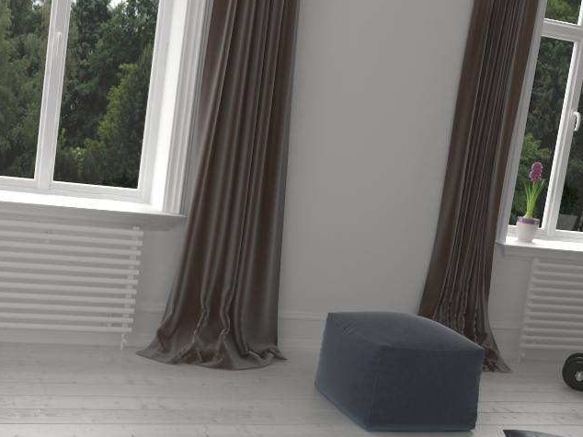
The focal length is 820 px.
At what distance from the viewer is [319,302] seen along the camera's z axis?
14.4 feet

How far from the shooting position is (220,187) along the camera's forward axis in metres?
3.91

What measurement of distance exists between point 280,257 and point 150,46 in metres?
1.28

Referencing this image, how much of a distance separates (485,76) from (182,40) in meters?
1.67

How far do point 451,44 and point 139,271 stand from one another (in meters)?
2.05

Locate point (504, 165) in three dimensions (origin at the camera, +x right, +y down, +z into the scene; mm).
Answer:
(1158, -292, 4569)

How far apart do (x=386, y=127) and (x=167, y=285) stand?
4.68 feet

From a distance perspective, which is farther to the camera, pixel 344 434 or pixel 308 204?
pixel 308 204

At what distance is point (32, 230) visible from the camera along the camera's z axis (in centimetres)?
375

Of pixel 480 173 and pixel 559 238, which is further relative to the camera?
pixel 559 238

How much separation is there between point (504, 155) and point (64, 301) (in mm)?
2471

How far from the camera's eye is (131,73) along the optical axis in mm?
4165

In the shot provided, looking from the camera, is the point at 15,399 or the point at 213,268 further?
the point at 213,268

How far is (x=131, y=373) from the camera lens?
360 cm

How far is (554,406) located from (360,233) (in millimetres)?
1275

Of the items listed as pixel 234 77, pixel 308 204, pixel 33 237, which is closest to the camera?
pixel 33 237

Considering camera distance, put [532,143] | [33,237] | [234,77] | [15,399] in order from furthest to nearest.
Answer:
[532,143] → [234,77] → [33,237] → [15,399]

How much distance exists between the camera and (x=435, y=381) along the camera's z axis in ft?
11.0

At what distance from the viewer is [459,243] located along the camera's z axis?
4.57 metres

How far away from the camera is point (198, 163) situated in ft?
12.7

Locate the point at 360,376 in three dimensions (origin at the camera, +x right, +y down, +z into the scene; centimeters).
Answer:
(28, 64, 336)

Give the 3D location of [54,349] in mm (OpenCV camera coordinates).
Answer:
(-1114, 616, 3768)

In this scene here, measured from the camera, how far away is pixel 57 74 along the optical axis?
3.99 m
